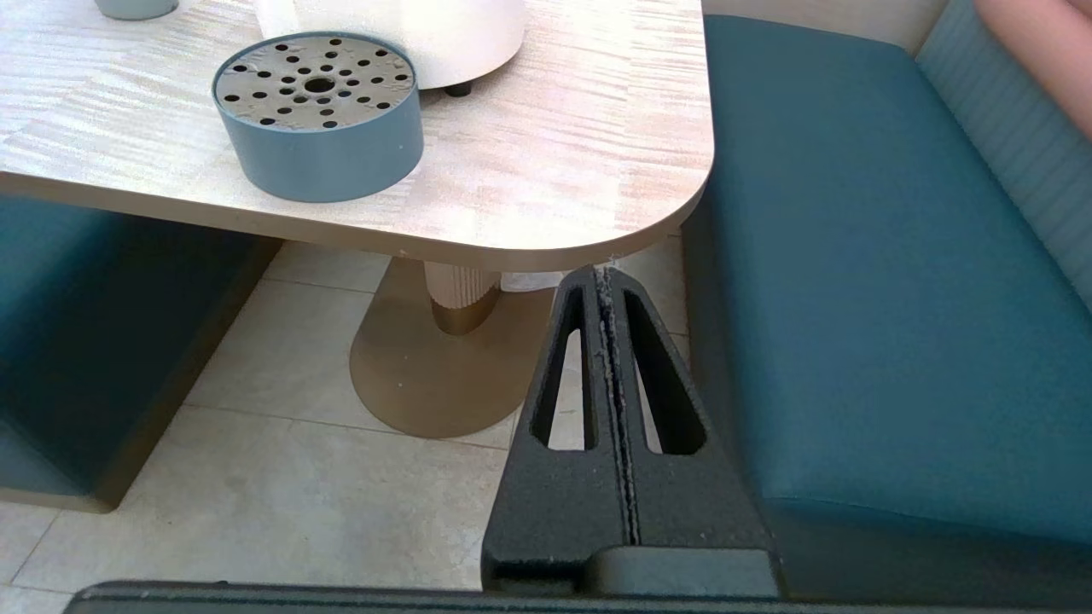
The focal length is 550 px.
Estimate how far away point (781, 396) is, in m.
0.651
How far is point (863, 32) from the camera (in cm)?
137.4
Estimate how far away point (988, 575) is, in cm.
65.5
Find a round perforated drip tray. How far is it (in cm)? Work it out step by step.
Pixel: (316, 82)
Opposite edges: (216, 82), (414, 82)
Apparent size = 414 - 216 = 198 px
Actual size ≈ 11.9 cm
Depth = focal length · actual size / apparent size = 550 · 11.9 / 198 = 33.1 cm
